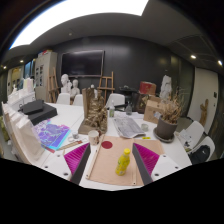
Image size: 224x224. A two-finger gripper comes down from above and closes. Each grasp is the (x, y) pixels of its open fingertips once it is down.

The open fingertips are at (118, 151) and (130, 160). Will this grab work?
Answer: Yes

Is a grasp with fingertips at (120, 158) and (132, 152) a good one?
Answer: Yes

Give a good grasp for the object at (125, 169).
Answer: [[119, 151], [130, 160]]

